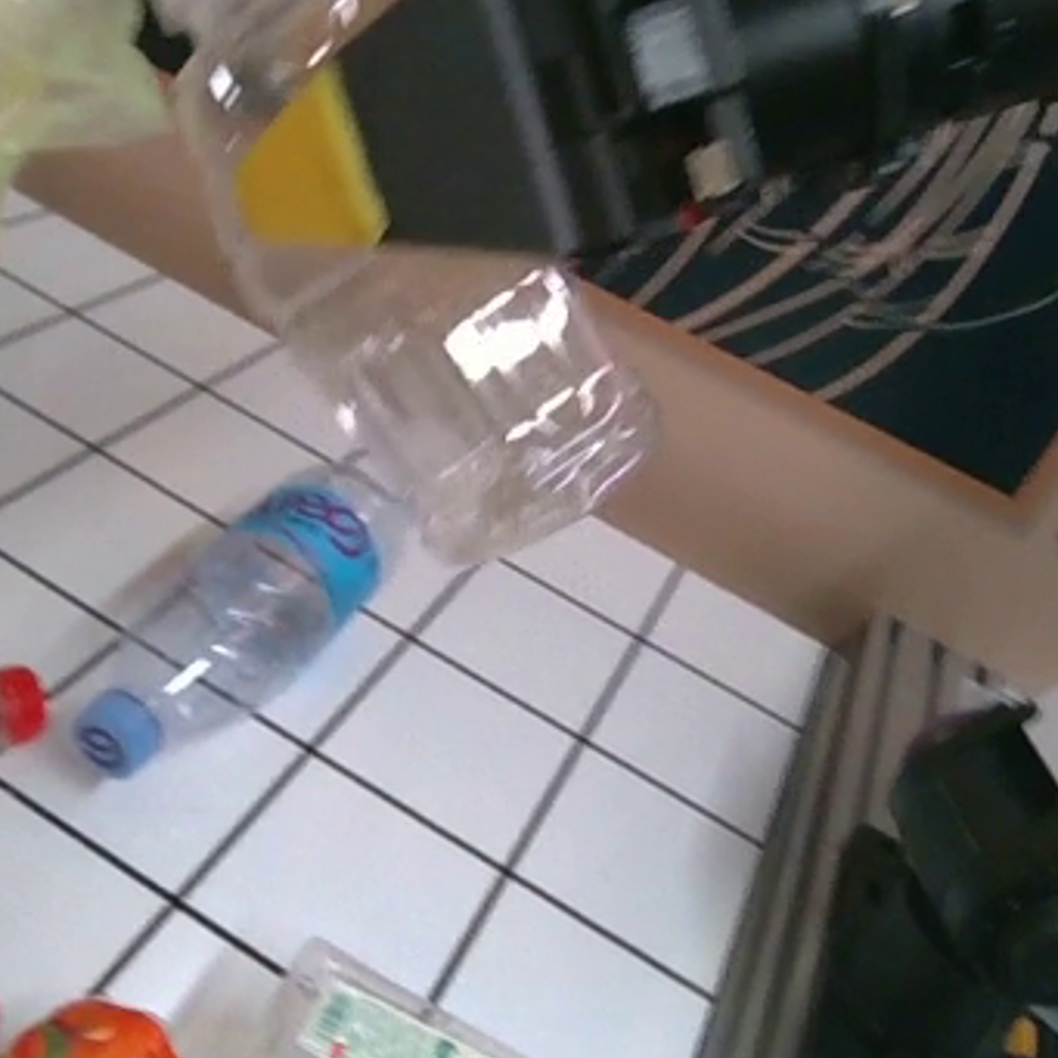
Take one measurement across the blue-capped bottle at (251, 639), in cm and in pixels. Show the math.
Physical size ≈ 6.7 cm
Opposite edges: (183, 570), (290, 678)
Size in the image = √((290 − 183)² + (678 − 570)²) = 152 px
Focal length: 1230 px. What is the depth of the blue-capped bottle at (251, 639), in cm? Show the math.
Distance = focal length × physical size / size in the image = 1230 × 6.7 / 152 = 54.2 cm
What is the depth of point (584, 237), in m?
0.230
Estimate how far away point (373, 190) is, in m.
0.229
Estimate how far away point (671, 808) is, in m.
0.588
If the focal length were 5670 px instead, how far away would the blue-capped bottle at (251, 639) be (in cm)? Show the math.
Distance = focal length × physical size / size in the image = 5670 × 6.7 / 152 = 249.9 cm
